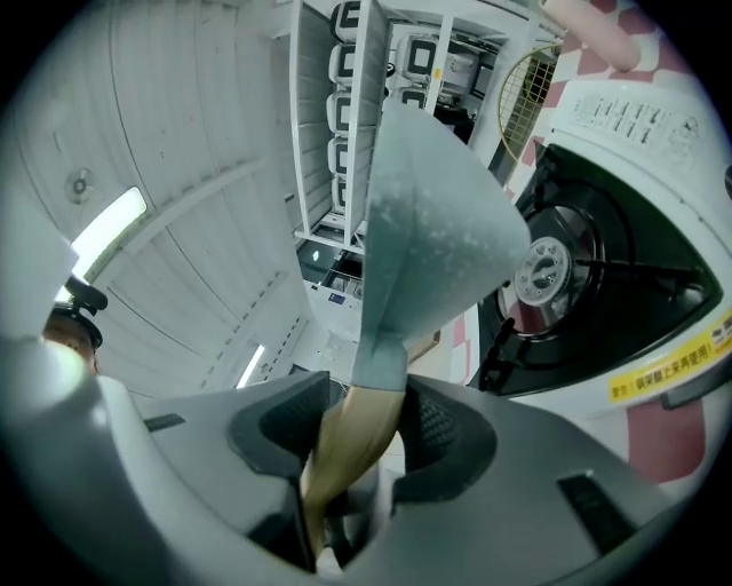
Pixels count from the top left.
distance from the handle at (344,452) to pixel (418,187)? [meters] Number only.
0.09
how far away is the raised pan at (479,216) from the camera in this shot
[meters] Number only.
not in view
